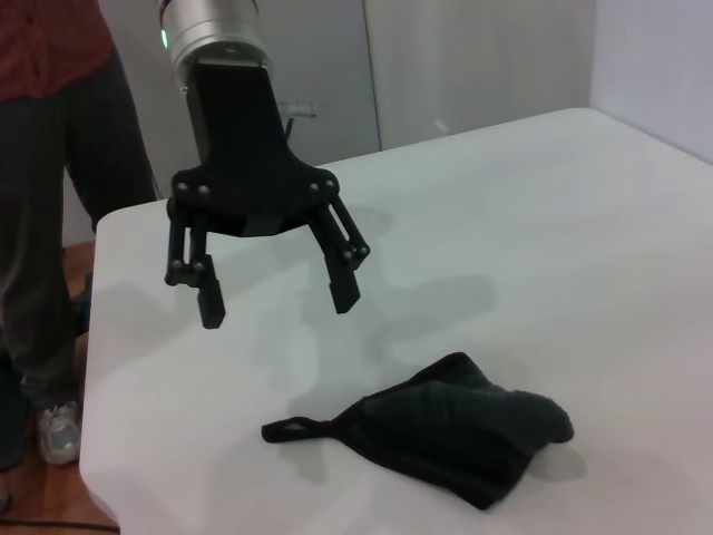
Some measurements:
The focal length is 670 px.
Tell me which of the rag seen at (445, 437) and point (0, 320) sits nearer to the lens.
The rag seen at (445, 437).
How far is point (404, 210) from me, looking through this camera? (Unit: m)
About 0.641 m.
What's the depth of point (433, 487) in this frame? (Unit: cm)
About 36.7 cm.
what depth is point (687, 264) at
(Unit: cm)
About 52.2 cm.
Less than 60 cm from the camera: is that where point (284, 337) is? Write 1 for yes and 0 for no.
1
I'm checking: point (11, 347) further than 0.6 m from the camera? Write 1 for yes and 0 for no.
1
